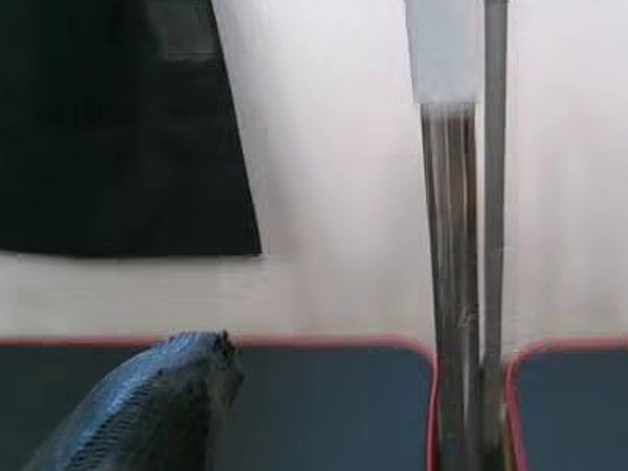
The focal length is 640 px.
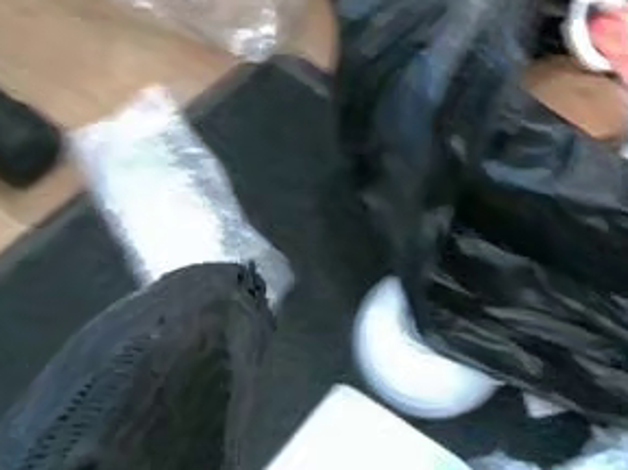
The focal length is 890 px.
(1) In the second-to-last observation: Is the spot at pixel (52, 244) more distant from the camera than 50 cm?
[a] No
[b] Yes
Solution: b
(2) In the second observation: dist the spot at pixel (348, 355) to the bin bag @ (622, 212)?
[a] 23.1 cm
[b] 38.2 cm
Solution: a
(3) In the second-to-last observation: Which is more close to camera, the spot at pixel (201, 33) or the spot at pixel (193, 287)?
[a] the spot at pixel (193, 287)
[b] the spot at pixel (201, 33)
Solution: b
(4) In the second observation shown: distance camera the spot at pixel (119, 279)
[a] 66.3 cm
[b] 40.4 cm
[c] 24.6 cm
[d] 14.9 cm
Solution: a
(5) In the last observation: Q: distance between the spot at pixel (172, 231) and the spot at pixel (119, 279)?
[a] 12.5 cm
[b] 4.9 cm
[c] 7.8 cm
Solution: b
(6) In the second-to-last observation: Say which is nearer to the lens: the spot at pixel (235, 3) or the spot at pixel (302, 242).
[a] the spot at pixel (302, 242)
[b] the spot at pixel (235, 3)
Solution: b
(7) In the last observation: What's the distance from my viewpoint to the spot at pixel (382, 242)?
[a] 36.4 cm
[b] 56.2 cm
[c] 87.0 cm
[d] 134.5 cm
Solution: b
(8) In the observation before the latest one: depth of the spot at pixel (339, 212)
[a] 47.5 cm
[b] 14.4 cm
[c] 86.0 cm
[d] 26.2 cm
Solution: c
